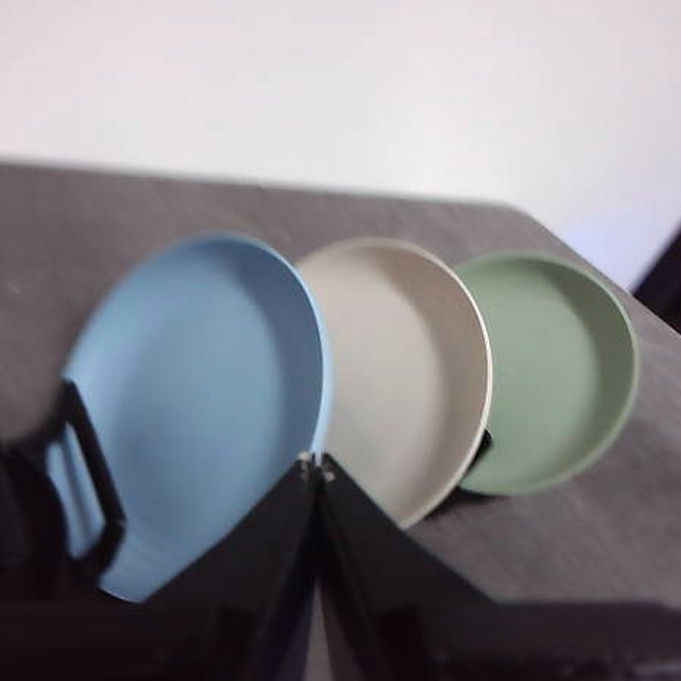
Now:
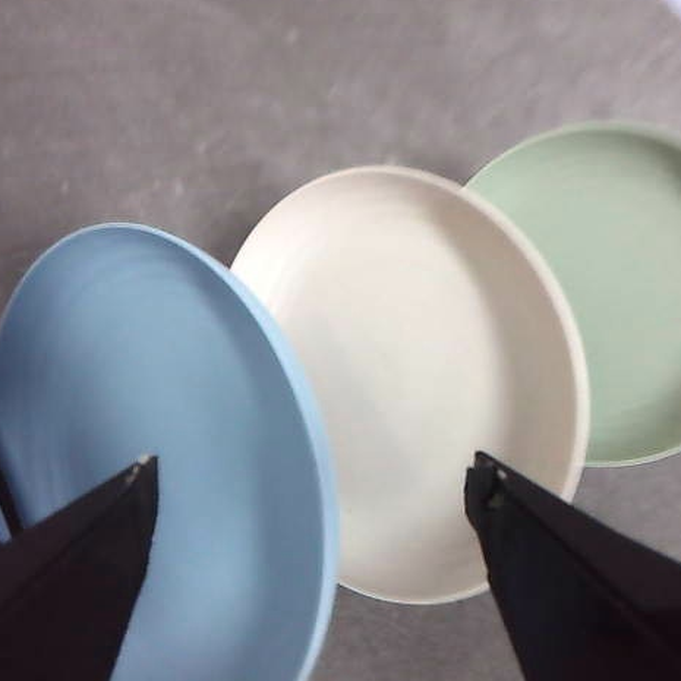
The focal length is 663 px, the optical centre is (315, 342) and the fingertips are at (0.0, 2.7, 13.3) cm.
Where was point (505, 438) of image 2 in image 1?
[443, 419]
